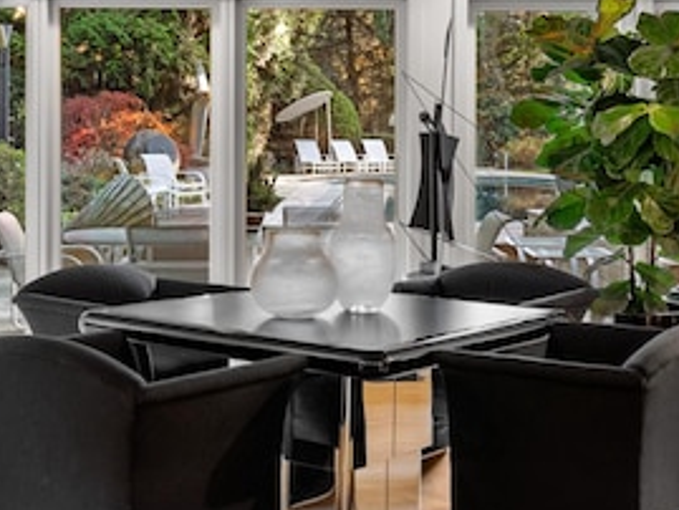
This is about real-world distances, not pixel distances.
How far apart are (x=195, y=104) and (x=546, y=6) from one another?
184 centimetres

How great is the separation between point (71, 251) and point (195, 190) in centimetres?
69

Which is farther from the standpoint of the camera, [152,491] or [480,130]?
[480,130]

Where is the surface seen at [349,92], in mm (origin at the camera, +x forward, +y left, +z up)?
(6673, -51, 821)

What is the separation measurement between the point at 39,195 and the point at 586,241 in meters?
2.89

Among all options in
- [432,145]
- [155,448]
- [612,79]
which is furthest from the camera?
[432,145]

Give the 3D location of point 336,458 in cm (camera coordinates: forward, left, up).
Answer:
(382, 1, -57)

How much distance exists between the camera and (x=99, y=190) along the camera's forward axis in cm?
674

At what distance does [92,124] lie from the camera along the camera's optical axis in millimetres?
6689

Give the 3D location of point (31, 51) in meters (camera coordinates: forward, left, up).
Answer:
(6.58, 1.54, 1.01)

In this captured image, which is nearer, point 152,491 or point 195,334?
point 152,491

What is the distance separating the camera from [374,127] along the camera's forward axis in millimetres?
6719

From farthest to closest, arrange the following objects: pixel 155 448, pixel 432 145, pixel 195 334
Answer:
pixel 432 145 → pixel 195 334 → pixel 155 448

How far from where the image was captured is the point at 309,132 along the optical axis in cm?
671

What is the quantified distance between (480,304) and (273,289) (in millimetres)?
839

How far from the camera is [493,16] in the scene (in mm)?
6668

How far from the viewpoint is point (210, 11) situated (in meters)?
6.63

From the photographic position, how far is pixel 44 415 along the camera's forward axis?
317 cm

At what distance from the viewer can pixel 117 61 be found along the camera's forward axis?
262 inches

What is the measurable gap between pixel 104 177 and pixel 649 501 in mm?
4057

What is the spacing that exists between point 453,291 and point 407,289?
0.18m

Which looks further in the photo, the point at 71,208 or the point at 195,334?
the point at 71,208

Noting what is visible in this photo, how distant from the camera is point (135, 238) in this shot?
6779 mm
